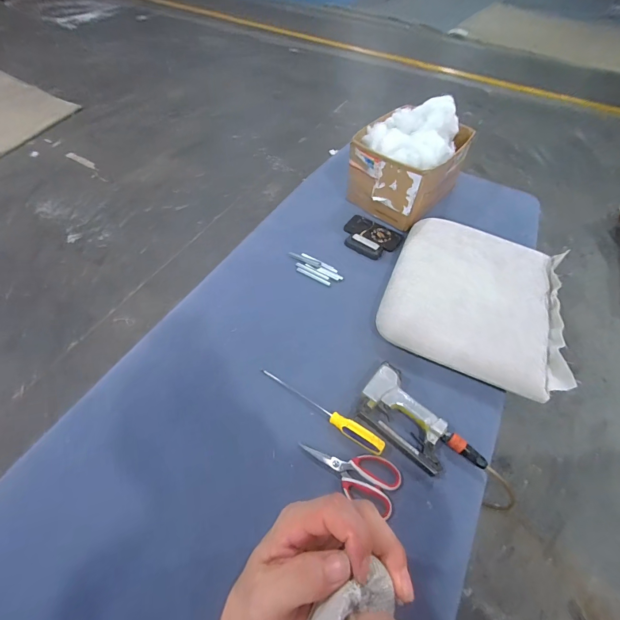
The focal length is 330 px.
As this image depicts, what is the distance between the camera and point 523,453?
4.253 feet

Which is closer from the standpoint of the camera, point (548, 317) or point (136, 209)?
point (548, 317)

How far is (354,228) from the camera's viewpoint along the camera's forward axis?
0.950 meters

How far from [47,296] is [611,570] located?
2589 mm

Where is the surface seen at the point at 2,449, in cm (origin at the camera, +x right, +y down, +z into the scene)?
(-122.0, 55.4, 129.5)

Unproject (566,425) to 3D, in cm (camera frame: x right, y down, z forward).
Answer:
(107.4, 48.3, 136.6)

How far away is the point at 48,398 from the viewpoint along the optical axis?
1.398 meters

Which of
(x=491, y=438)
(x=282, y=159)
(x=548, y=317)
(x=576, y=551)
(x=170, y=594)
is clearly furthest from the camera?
(x=282, y=159)

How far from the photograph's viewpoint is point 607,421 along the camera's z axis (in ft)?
4.540

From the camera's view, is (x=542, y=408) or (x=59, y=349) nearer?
(x=542, y=408)

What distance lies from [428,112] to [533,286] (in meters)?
0.531

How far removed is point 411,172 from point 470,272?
0.296 m

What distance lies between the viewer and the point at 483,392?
0.698m

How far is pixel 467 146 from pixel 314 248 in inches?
19.81

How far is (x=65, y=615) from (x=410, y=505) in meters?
0.556

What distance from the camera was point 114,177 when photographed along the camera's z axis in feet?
7.550

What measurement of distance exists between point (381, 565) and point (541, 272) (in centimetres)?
85.6

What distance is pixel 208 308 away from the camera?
0.796 m

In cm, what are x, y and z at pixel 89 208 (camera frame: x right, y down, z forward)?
(-142.2, -65.5, 210.2)

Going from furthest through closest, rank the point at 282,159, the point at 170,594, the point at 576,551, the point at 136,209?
1. the point at 282,159
2. the point at 136,209
3. the point at 576,551
4. the point at 170,594

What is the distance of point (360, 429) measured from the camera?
24.65 inches

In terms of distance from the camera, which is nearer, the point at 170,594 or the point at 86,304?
the point at 170,594

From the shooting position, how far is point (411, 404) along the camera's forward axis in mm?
652
